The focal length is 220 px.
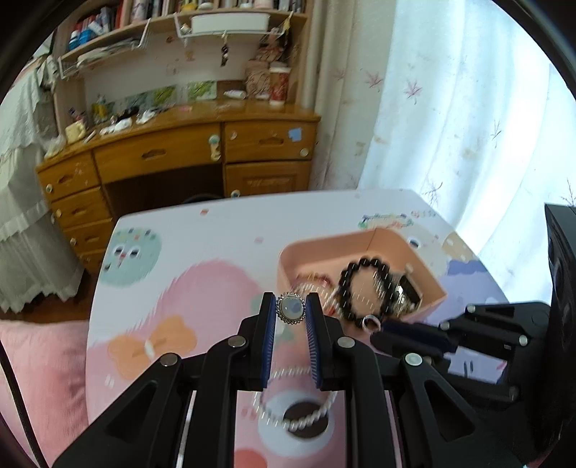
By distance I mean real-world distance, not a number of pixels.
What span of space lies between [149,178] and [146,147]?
0.433 meters

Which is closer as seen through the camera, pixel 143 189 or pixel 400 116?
pixel 400 116

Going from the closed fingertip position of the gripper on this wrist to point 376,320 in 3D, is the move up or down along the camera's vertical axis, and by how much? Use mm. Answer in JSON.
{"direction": "down", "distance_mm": 39}

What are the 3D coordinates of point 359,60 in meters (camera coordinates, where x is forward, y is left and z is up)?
(0.448, -0.209, 0.529)

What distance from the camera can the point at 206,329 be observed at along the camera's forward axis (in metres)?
0.209

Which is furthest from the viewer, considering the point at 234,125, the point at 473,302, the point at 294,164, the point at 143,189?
the point at 143,189

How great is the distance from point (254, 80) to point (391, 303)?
1093 mm

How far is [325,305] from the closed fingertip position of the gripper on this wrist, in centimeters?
11.5

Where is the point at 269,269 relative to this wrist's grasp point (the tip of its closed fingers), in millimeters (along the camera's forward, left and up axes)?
(146, 21, 4)

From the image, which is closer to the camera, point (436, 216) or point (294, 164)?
point (436, 216)

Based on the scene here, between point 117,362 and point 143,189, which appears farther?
point 143,189

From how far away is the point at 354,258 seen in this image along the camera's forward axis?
30.0cm

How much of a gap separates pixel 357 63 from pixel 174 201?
1062 mm

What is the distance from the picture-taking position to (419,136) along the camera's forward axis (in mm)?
425

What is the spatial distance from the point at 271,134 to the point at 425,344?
745mm

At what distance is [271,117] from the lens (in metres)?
0.650

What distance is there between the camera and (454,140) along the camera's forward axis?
12.74 inches

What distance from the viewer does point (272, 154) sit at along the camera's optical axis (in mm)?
752

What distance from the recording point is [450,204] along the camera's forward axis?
1.285 feet

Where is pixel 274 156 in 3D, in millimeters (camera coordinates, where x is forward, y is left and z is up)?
(760, 44, 318)

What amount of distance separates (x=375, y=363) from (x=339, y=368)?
1.2 cm

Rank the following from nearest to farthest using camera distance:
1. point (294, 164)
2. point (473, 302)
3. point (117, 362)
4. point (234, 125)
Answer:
point (117, 362)
point (473, 302)
point (234, 125)
point (294, 164)

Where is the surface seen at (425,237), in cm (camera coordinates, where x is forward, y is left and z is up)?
(35.8, -25.9, 1.3)

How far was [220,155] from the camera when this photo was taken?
0.695 metres

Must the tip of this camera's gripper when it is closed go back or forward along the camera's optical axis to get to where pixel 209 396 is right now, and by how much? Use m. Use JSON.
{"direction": "back", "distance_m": 0.083}

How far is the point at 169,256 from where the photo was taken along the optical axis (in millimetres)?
272

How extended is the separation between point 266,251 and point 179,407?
0.252m
